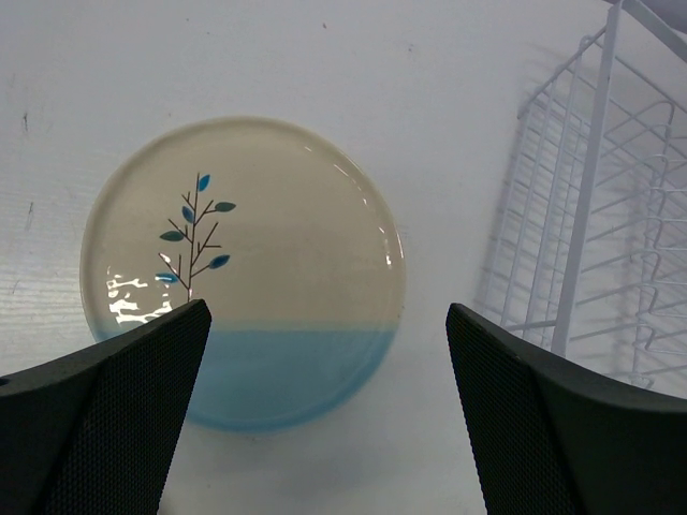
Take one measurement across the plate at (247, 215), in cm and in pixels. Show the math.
Actual size ≈ 21.3 cm
Edge pixels: (123, 164), (371, 375)
Size in the image = √((371 - 123)² + (375 - 164)²) = 326 px
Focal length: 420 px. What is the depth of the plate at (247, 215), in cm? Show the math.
Depth = focal length × actual size / size in the image = 420 × 21.3 / 326 = 27.4 cm
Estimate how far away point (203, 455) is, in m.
0.25
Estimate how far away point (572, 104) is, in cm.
44.0
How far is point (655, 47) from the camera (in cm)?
53.0
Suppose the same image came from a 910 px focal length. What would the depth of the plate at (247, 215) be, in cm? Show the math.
Depth = focal length × actual size / size in the image = 910 × 21.3 / 326 = 59.5 cm
